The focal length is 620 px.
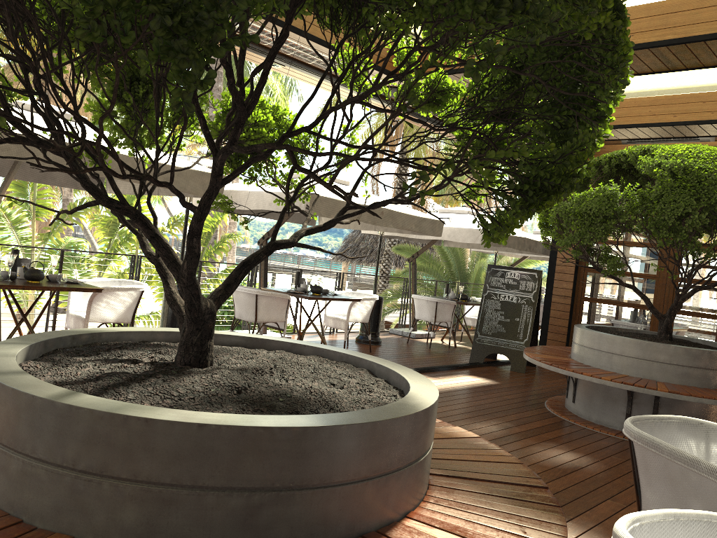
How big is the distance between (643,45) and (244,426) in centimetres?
403

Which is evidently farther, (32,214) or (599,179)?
(32,214)

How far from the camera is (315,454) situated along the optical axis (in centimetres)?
165

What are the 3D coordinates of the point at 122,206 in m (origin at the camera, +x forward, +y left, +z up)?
(2.23, 0.85, 0.18)

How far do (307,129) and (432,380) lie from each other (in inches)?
218

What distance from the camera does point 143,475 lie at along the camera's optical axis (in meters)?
1.55

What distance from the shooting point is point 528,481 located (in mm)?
2379

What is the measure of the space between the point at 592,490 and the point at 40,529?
338cm

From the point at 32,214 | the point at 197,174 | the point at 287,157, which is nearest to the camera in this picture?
the point at 287,157

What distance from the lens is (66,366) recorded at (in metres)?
2.15

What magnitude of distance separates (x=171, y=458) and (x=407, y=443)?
2.33ft

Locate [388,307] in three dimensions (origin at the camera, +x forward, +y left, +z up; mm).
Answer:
(17125, -840, -1399)

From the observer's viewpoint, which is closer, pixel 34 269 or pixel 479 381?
pixel 34 269

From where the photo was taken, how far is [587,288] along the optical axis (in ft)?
31.3

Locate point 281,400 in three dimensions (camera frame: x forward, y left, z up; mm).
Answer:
(1955, 244, -451)

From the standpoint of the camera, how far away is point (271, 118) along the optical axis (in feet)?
11.1

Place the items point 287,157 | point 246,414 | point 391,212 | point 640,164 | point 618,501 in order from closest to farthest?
point 246,414 < point 287,157 < point 618,501 < point 640,164 < point 391,212

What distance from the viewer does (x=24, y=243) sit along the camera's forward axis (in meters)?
12.0

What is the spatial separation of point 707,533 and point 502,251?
430 inches

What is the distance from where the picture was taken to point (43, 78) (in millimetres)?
2096

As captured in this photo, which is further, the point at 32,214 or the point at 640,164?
the point at 32,214

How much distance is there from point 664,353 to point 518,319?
3.12 metres

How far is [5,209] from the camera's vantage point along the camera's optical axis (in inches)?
477
